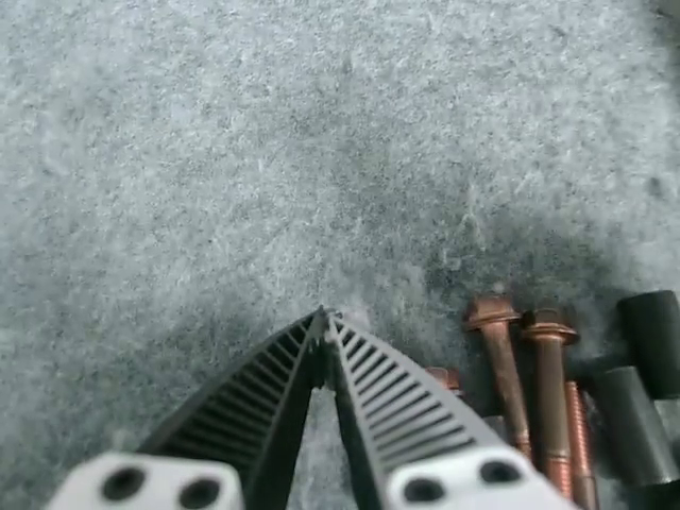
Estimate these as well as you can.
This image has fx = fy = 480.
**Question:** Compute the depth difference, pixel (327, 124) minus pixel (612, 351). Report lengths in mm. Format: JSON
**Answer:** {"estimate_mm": 47}

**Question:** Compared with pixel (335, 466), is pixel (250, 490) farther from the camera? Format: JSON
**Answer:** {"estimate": false}

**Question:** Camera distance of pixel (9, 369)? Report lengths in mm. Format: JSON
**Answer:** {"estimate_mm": 181}

